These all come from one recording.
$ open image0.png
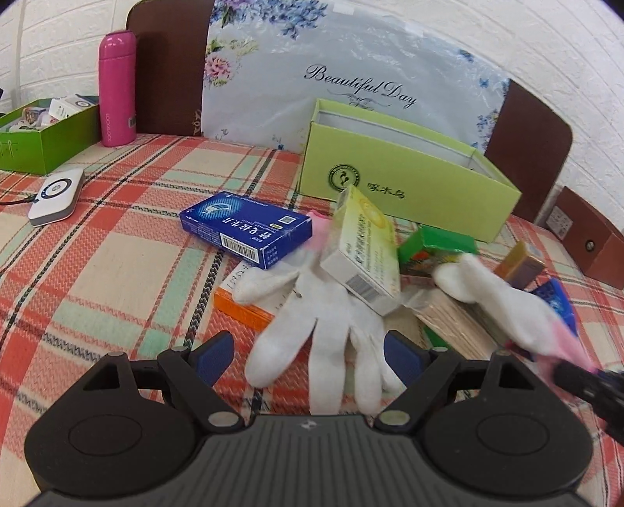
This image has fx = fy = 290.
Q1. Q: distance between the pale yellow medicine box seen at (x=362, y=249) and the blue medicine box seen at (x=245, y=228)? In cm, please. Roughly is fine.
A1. About 9 cm.

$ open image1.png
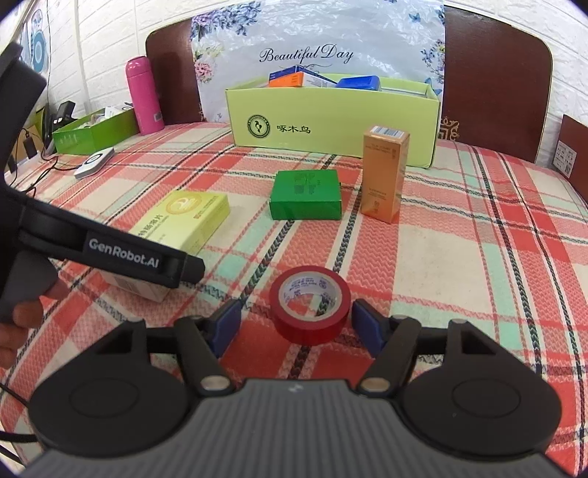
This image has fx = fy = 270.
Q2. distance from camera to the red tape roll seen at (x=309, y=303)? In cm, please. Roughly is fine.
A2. About 15 cm.

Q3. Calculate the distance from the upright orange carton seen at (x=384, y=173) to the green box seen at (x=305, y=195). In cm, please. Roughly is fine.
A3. About 7 cm.

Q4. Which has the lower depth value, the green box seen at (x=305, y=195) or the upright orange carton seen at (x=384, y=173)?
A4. The upright orange carton.

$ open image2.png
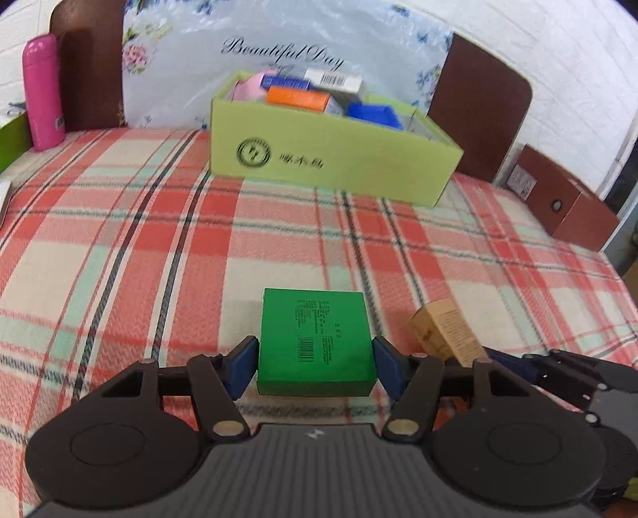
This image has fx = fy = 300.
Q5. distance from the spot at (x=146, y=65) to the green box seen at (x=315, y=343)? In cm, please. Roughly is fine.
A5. About 44 cm.

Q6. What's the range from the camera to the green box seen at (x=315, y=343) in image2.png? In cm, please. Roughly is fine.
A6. About 13 cm.

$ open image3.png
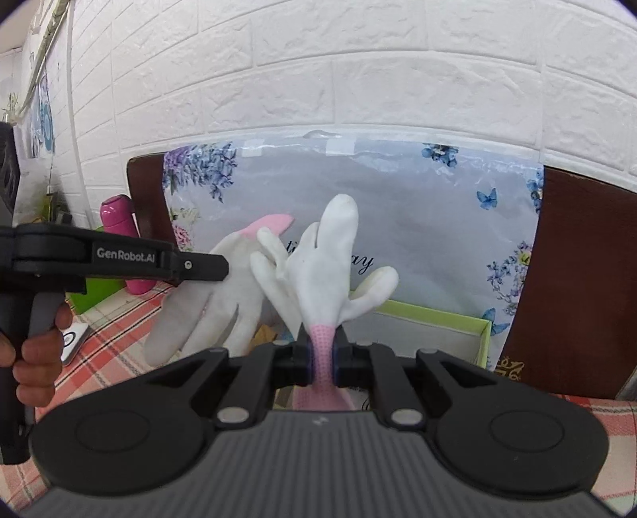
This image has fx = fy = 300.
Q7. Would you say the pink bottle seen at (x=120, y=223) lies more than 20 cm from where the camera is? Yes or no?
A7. Yes.

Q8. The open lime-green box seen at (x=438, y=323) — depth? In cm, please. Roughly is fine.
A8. About 28 cm.

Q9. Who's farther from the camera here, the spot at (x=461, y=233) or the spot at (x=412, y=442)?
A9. The spot at (x=461, y=233).

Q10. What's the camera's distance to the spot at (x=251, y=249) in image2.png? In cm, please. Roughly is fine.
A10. About 24 cm.

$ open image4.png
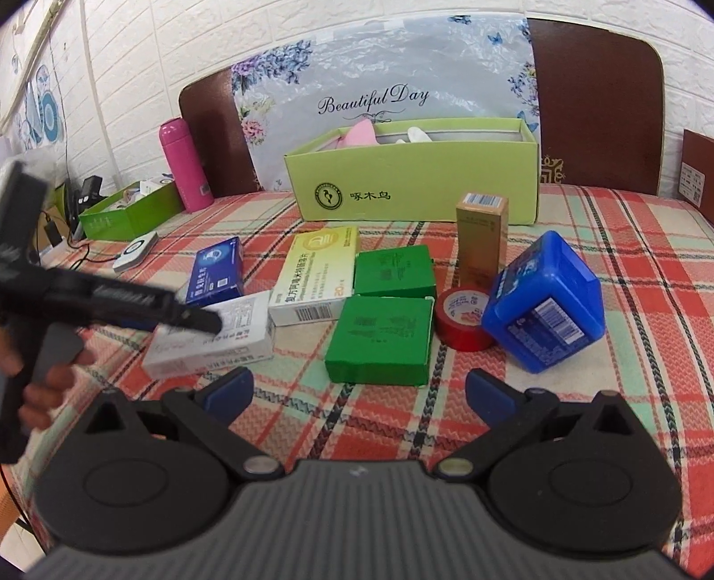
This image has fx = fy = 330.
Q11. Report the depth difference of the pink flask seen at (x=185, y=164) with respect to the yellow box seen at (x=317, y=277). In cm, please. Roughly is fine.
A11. About 28 cm.

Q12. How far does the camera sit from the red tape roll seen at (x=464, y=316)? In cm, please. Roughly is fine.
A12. About 20 cm.

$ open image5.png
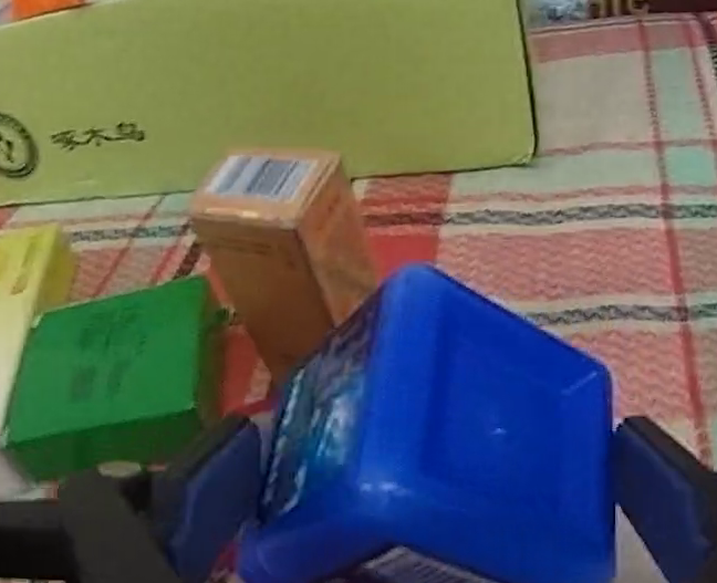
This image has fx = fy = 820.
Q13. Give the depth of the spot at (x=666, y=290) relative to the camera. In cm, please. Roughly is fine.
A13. About 24 cm.

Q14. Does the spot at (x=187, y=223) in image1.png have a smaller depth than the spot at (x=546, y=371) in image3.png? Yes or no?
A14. Yes.

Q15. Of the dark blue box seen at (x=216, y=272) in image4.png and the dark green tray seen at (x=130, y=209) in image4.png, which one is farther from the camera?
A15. The dark green tray.

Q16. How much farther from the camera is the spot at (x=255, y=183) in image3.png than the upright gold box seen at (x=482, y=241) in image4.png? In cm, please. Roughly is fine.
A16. 12 cm.

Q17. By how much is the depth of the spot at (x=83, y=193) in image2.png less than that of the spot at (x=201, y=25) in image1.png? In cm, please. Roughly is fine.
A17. 17 cm.

